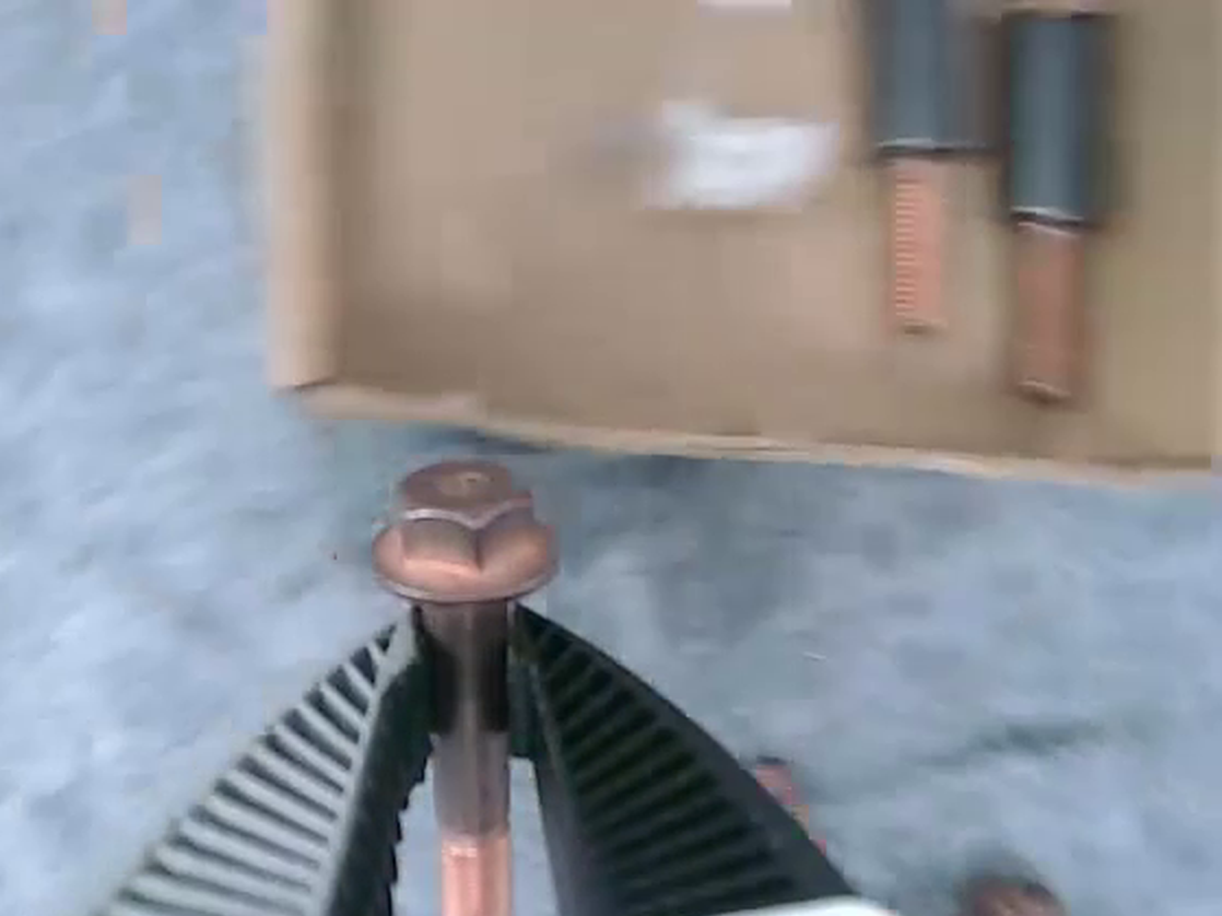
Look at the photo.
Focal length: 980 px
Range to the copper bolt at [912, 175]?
Roughly 0.189 m.

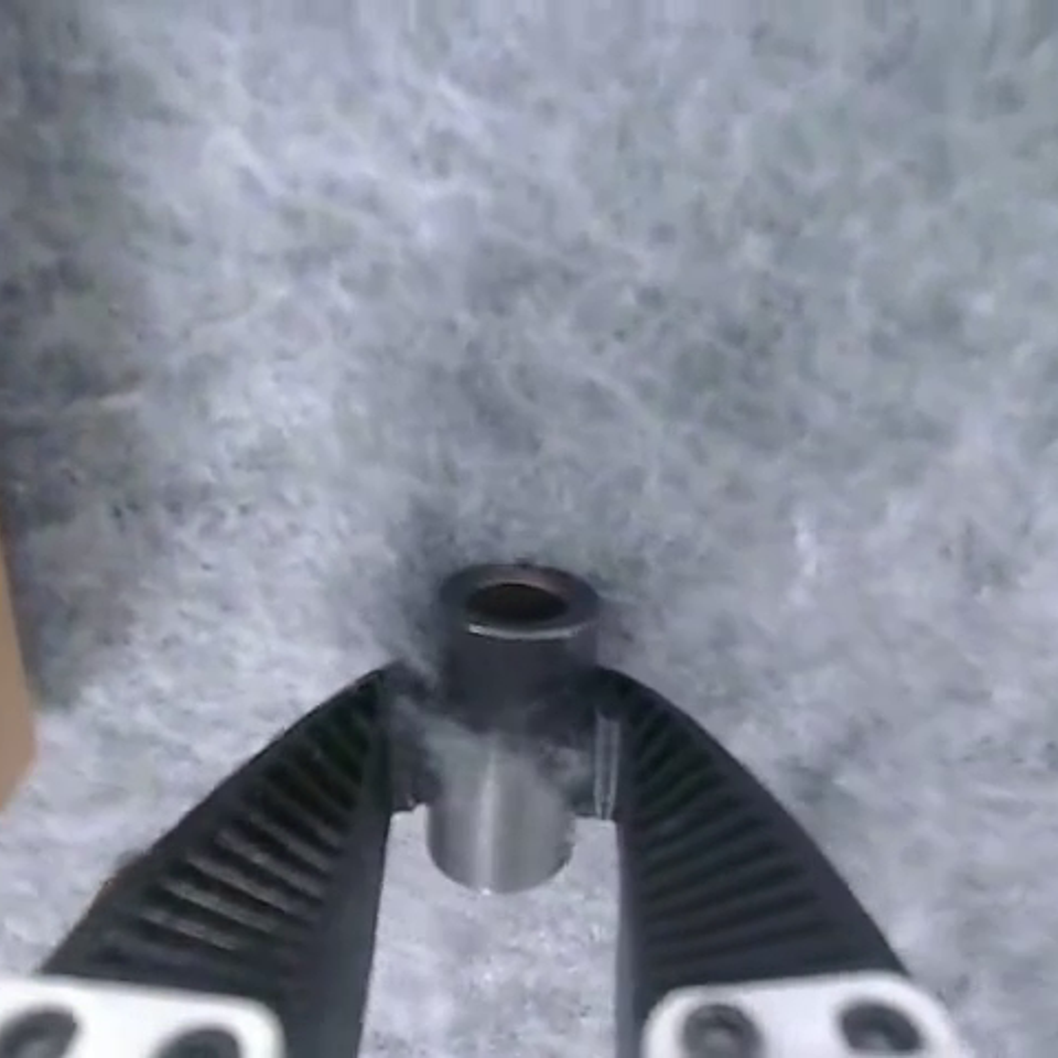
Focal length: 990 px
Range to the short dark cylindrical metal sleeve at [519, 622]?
Roughly 0.104 m.

